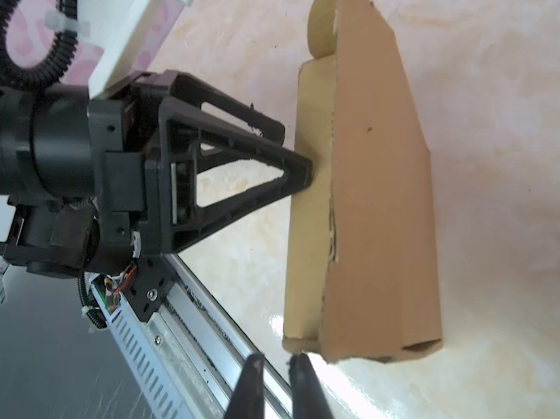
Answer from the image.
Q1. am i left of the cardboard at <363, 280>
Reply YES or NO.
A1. YES

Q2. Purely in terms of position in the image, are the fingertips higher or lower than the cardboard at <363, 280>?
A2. lower

